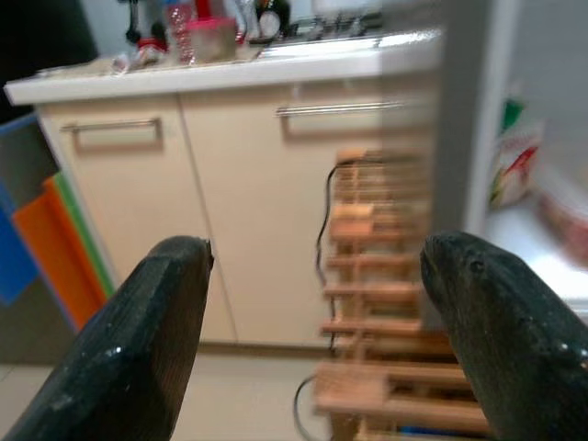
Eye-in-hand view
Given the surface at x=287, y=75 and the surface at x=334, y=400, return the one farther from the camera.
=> the surface at x=287, y=75
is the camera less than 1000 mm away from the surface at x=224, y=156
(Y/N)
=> Y
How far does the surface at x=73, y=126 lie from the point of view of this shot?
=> ~759 mm
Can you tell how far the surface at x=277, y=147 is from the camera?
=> ~700 mm
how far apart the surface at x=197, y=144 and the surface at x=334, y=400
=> ~595 mm
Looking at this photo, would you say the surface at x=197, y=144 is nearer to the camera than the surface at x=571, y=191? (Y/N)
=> N
